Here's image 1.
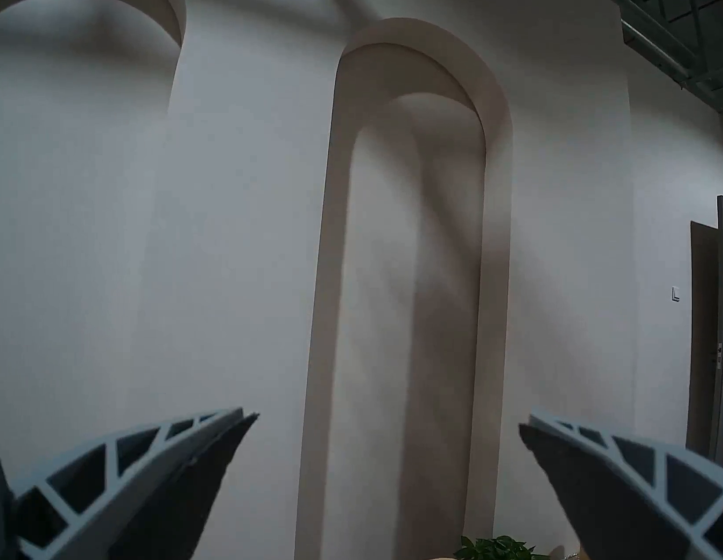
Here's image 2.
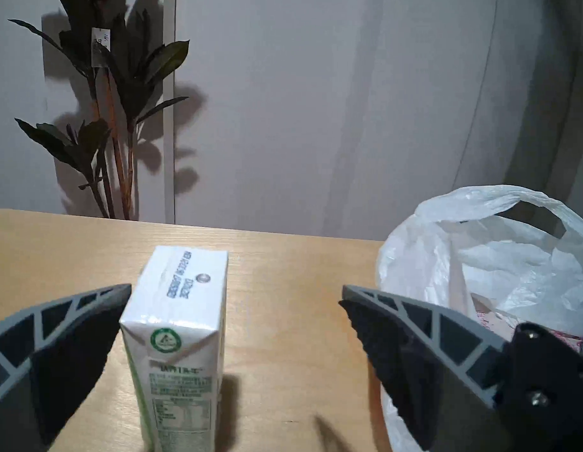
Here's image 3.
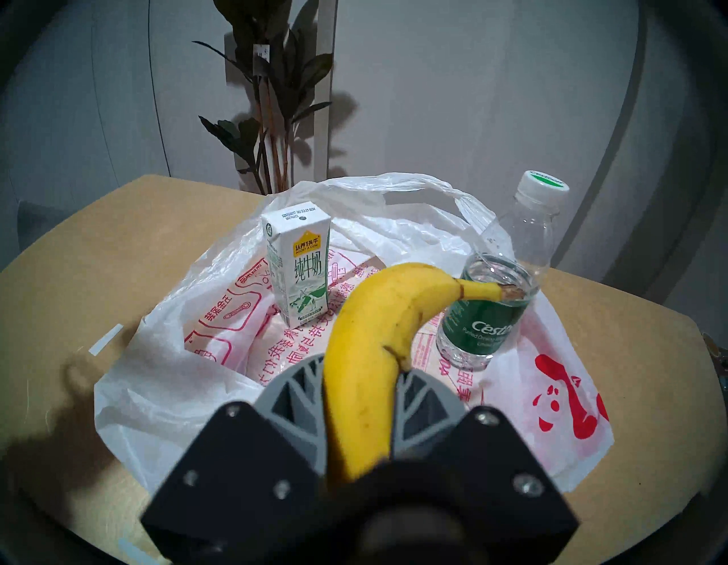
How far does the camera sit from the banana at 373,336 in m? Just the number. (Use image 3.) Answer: 0.10
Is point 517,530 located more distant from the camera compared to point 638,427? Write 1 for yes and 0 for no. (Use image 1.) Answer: 0
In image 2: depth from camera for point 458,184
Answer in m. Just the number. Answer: 1.69
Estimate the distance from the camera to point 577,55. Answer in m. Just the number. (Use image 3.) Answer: 0.79
